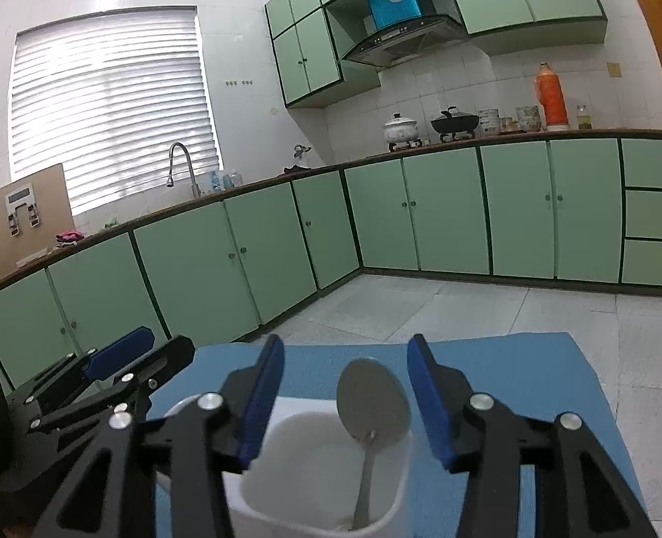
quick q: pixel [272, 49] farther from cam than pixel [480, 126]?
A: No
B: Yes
B
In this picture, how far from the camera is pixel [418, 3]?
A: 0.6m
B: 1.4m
B
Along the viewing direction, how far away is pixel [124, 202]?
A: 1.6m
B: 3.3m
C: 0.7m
A
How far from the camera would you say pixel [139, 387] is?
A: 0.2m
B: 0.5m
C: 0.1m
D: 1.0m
C
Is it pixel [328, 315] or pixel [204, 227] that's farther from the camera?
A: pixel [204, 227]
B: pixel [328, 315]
B
